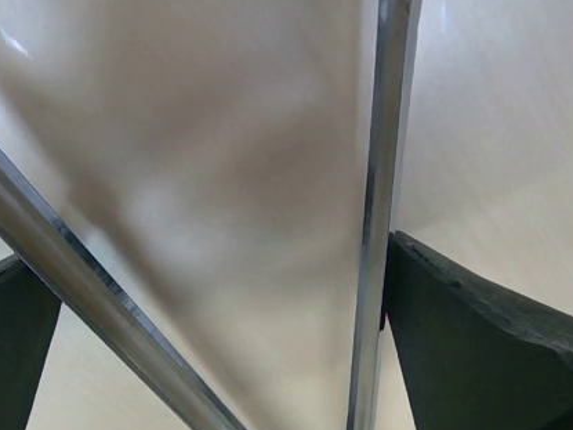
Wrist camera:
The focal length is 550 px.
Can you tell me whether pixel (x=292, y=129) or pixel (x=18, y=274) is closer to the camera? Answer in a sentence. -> Pixel (x=18, y=274) is closer to the camera.
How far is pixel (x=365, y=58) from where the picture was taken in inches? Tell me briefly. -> Looks like 5.3 inches.
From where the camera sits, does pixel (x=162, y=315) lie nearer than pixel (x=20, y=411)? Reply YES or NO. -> NO
